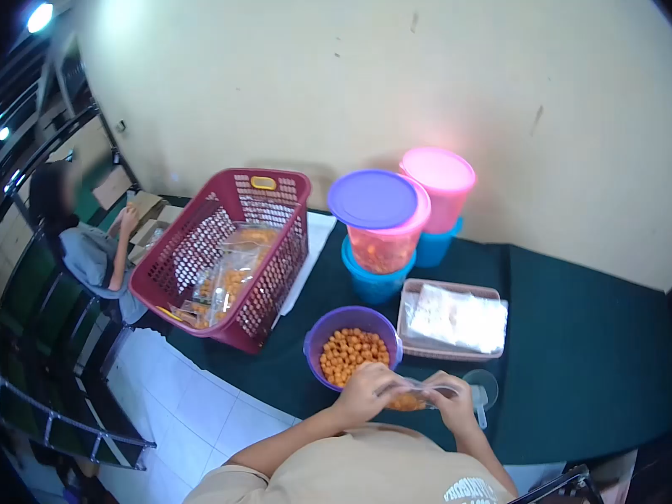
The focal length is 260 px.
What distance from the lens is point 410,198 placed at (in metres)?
0.564

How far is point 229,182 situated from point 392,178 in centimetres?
61.2

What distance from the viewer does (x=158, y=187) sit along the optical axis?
1.476 metres

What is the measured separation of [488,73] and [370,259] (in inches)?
25.51

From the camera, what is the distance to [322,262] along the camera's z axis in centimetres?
96.1

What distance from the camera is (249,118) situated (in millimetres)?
963

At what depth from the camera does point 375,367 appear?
38.3 cm

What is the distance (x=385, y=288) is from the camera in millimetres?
736

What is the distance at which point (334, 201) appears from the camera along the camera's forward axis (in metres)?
0.586

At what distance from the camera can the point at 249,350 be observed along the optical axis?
26.73 inches

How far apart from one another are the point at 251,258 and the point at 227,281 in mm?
100

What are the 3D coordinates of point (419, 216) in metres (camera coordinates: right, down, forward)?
(0.186, -0.079, 0.550)

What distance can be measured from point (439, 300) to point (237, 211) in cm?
80.2

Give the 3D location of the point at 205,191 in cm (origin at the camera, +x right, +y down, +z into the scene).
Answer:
(-48.6, -22.3, 85.2)

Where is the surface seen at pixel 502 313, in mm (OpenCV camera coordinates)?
(496, 182, 636)

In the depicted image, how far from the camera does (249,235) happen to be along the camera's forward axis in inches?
34.89

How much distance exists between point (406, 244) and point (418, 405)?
1.243 ft

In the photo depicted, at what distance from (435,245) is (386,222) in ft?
0.995

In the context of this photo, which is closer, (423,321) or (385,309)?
(423,321)
